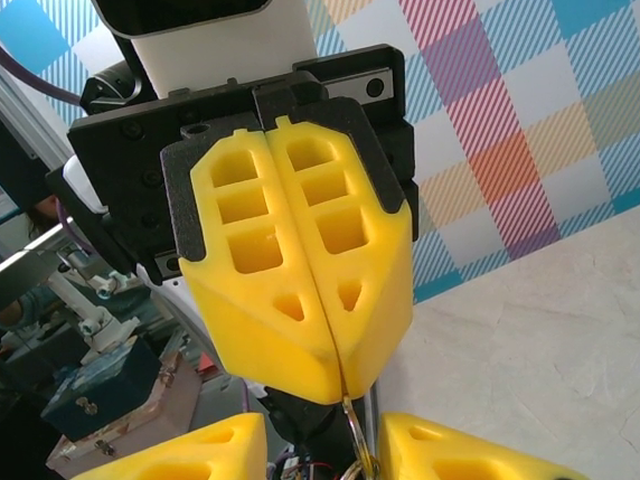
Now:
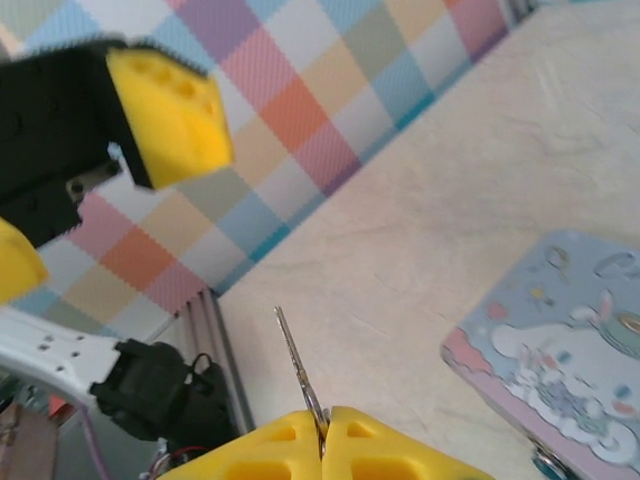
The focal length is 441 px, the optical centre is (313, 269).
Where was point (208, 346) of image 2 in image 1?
hidden
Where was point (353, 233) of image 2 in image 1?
[535, 308]
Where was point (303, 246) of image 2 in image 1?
[475, 302]
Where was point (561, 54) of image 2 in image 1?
out of view
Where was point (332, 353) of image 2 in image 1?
[486, 429]
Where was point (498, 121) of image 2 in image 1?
out of view
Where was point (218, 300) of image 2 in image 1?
hidden
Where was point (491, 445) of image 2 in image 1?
out of view
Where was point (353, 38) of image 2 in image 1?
[595, 103]
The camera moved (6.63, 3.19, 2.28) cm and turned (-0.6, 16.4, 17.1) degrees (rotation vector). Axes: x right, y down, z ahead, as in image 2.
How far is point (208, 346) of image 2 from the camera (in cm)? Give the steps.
Match in image 1: hidden, so can't triangulate
Estimated depth ≈ 65.0 cm
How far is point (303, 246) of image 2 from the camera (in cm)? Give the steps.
Match in image 1: (475, 302)
Lens distortion: small
With the camera's turn undone = (475, 302) rotated by (0.6, -16.4, -17.1) degrees = (345, 268)
Shift in x = 345 − 303 = 42 px
Pixels from centre = 345 − 313 = 32 px
Depth = (focal length × move right − pixels from centre × move ahead) / shift = (441 × 6.63 − 32 × 2.28) / 42 = (2923.83 − 72.96) / 42 = 2850.87 / 42 = 67.9 cm
